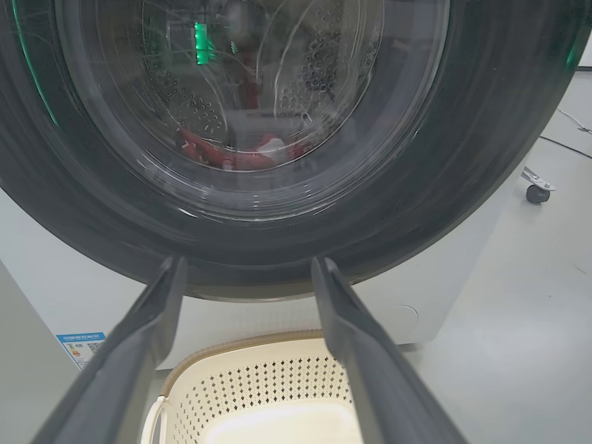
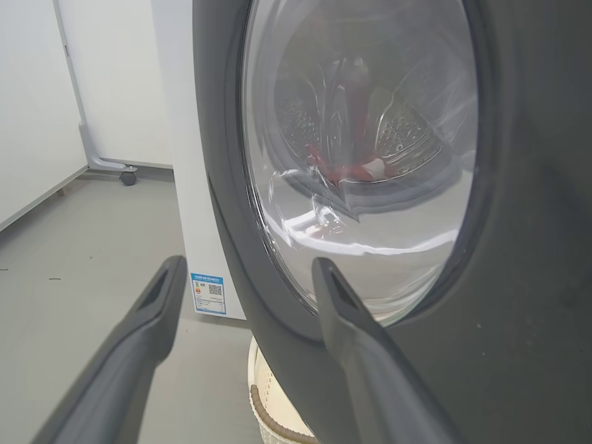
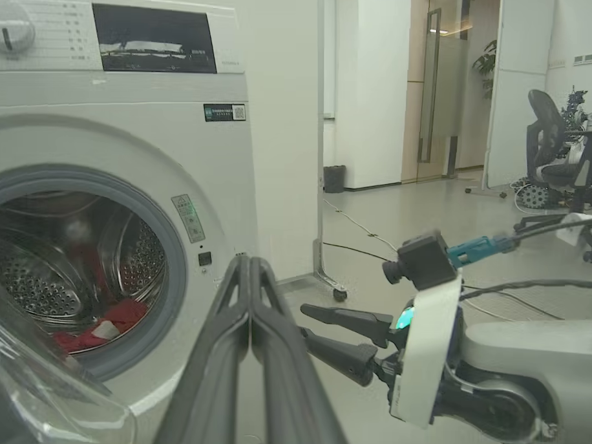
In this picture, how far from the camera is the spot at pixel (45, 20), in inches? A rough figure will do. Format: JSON {"result_in": 11}
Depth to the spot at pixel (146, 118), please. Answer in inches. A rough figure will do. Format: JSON {"result_in": 14}
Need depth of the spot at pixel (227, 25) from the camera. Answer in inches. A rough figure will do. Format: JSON {"result_in": 15}
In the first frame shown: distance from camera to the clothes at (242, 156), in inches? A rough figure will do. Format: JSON {"result_in": 14}
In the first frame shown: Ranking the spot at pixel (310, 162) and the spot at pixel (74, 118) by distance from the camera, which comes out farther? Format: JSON {"result": "spot at pixel (310, 162)"}
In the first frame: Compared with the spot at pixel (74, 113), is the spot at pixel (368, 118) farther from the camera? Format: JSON {"result": true}
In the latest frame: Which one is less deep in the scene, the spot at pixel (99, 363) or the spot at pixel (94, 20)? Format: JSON {"result": "spot at pixel (94, 20)"}
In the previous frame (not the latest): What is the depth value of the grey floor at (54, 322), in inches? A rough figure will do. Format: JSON {"result_in": 19}
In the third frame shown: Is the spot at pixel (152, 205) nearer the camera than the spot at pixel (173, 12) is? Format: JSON {"result": false}
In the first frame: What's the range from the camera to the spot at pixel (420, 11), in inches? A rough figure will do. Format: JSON {"result_in": 11}
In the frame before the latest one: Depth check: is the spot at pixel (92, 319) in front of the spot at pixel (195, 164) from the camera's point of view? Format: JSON {"result": false}
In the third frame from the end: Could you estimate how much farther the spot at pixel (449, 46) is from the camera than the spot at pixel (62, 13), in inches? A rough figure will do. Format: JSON {"result_in": 2}
